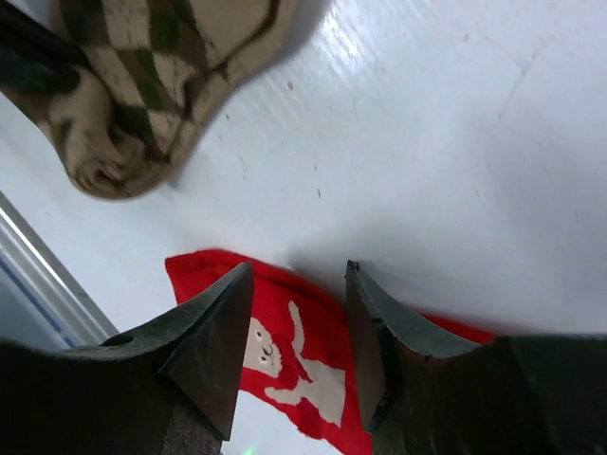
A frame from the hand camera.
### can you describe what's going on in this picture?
two dark gripper fingers are over a red fabric item with a white pattern, lying on a pale surface. a brown and green checkered piece of fabric sits in the upper left with something dark against it. a metallic-looking strip runs along the lower left edge.

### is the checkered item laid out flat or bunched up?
it's bunched up, with part of it curled over.

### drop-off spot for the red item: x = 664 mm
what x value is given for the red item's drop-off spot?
664 mm

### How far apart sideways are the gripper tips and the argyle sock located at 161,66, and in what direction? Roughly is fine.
left 50 mm

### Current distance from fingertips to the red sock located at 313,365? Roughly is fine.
approx. 43 mm

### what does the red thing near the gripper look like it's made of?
it looks like soft knitted fabric.

